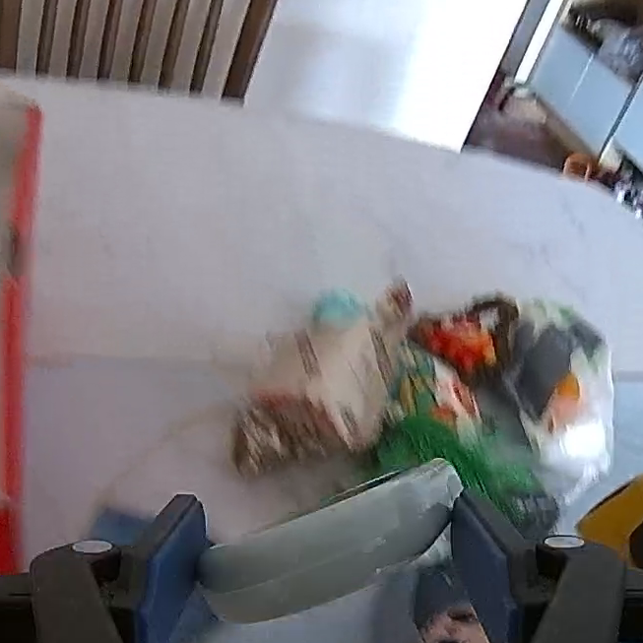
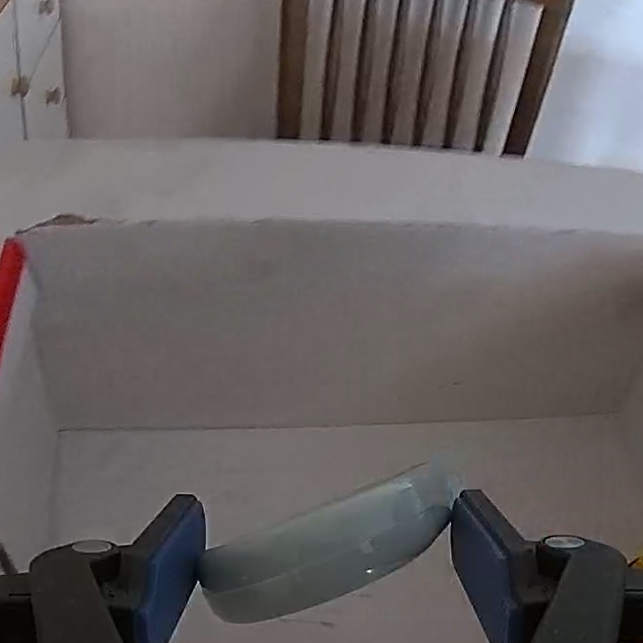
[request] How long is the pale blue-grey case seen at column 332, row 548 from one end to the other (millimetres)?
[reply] 49
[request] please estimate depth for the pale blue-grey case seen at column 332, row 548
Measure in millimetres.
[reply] 125
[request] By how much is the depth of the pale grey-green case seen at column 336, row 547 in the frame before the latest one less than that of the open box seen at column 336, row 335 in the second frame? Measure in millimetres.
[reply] 178
